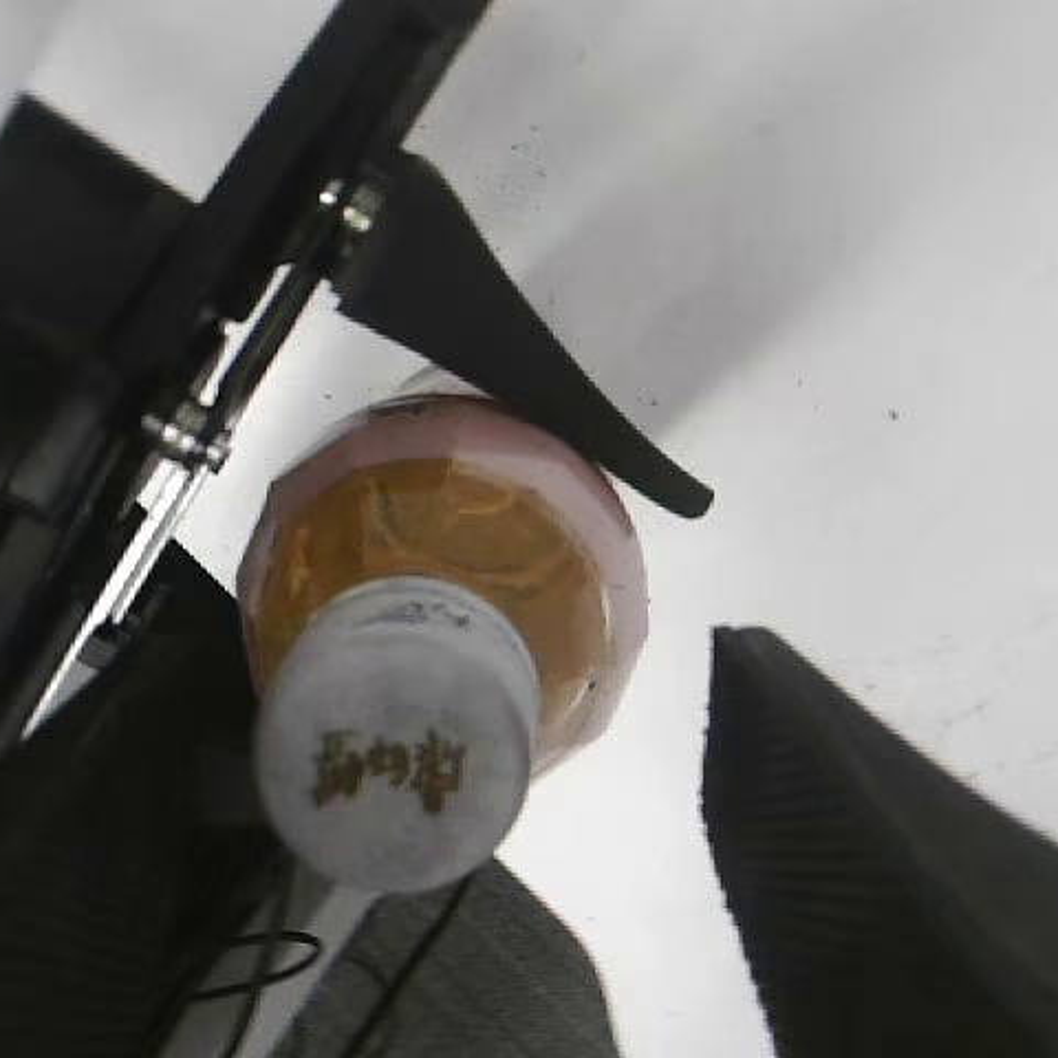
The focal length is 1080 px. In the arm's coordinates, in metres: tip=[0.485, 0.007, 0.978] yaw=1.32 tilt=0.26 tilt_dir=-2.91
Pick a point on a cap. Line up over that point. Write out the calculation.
Cap: at (397, 761)
Going straight down, the gripper lands at: (453, 714)
Error right in the picture ≈ -0.004 m
Error up in the picture ≈ 0.000 m
Picture right, in the arm's axes = (cos(yaw), sin(yaw)) = (cos(1.32), sin(1.32)) = (0.248, 0.969)
Picture up, in the arm's axes = (-sin(yaw), cos(yaw)) = (-0.969, 0.248)
Move = error right × picture right + error up × picture up = -0.004 × (0.248, 0.969) + 0.000 × (-0.969, 0.248) = (-0.001, -0.004) m
New position = tip + move = (0.485, 0.007) + (-0.001, -0.004) = (0.484, 0.003) m
Distance to move = √((-0.001)² + (-0.004)²) = 0.004 m
Lined up before the move (within 0.02 m)? 0.004 < 0.02, so yes
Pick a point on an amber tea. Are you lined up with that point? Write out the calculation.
Amber tea: at (459, 532)
Going straight down, the gripper lands at: (453, 714)
Error right in the picture ≈ -0.002 m
Error up in the picture ≈ 0.015 m
Picture right, in the arm's axes = (cos(yaw), sin(yaw)) = (cos(1.32), sin(1.32)) = (0.248, 0.969)
Picture up, in the arm's axes = (-sin(yaw), cos(yaw)) = (-0.969, 0.248)
Move = error right × picture right + error up × picture up = -0.002 × (0.248, 0.969) + 0.015 × (-0.969, 0.248) = (-0.015, 0.002) m
New position = tip + move = (0.485, 0.007) + (-0.015, 0.002) = (0.470, 0.009) m
Distance to move = √((-0.015)² + 0.002²) = 0.015 m
Lined up (within 0.02 m)? 0.015 < 0.02, so yes
